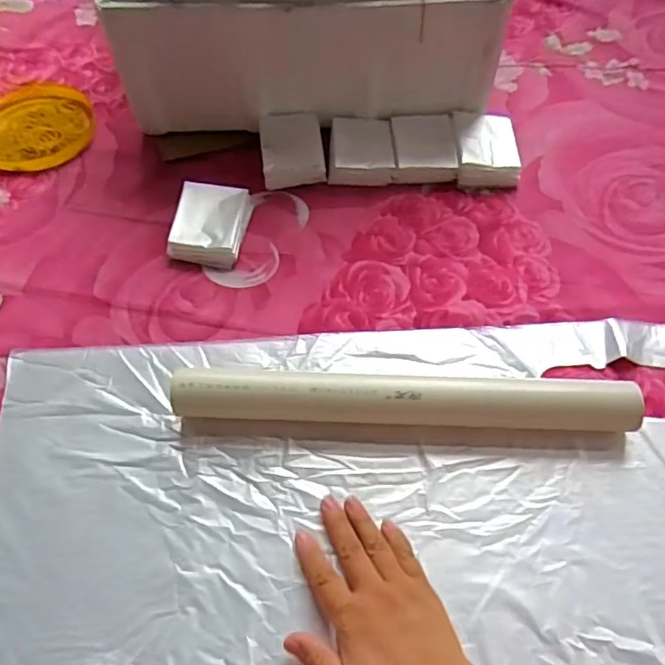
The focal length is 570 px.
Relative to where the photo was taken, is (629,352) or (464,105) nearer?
(629,352)

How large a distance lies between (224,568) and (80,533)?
4.40 inches

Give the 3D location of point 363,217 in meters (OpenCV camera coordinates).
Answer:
(0.031, -0.117, 0.580)

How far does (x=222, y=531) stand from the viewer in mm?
423

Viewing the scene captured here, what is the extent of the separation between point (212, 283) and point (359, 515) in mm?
256

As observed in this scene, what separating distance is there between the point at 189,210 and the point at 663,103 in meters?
0.544

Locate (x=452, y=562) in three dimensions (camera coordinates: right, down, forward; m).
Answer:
(0.085, 0.163, 0.405)

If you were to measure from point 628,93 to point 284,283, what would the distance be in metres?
0.473

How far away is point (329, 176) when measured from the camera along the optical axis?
60.0 cm

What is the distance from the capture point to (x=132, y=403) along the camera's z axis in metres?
0.478

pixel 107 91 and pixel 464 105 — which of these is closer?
pixel 464 105

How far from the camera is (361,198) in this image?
59.2cm

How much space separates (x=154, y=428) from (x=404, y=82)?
0.423 m

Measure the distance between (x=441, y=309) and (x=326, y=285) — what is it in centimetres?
10.7

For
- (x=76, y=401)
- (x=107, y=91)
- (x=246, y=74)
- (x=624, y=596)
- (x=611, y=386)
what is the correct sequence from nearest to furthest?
(x=624, y=596) → (x=611, y=386) → (x=76, y=401) → (x=246, y=74) → (x=107, y=91)

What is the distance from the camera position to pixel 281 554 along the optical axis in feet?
1.354

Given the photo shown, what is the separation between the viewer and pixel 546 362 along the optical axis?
1.592 feet

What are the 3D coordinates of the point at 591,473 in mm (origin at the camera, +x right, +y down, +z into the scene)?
(197, 107, 434)

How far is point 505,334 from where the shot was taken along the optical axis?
0.500m

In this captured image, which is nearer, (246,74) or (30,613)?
(30,613)

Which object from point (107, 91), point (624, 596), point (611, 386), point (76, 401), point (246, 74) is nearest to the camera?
point (624, 596)

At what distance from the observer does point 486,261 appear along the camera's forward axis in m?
0.549

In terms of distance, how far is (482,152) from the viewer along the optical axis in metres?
0.589
